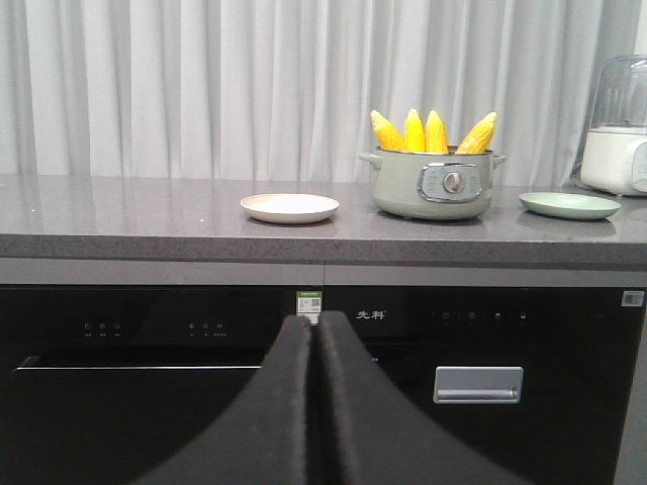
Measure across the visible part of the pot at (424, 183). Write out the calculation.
True span ≈ 22.6 cm
Edge pixels: (373, 184), (492, 182)
Span in the image = √((492 - 373)² + (184 - 182)²) = 119 px
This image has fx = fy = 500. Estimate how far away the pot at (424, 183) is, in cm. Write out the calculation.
Depth = focal length × true span / span in the image = 500 × 22.6 / 119 = 95.0 cm
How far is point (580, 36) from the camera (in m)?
1.406
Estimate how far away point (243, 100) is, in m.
1.392
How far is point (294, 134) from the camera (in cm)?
142.1
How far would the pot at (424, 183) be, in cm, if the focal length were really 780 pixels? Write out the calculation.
Depth = focal length × true span / span in the image = 780 × 22.6 / 119 = 148.1 cm
